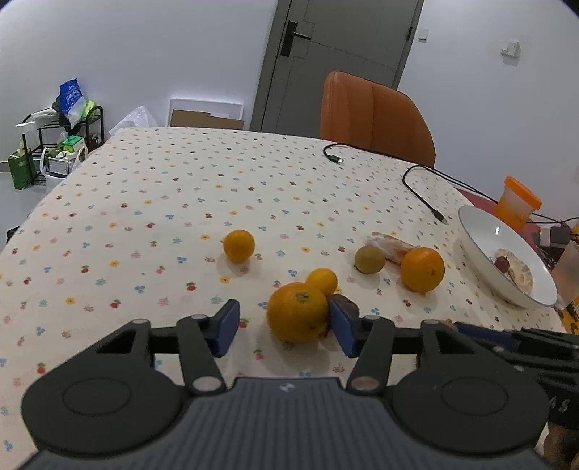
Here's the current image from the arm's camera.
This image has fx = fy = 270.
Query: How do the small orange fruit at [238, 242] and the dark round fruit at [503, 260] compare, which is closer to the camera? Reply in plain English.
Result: The small orange fruit is nearer the lens.
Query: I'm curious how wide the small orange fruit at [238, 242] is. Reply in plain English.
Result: About 1.0 inches across.
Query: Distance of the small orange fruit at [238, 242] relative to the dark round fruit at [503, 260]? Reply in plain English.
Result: My estimate is 13.4 inches.
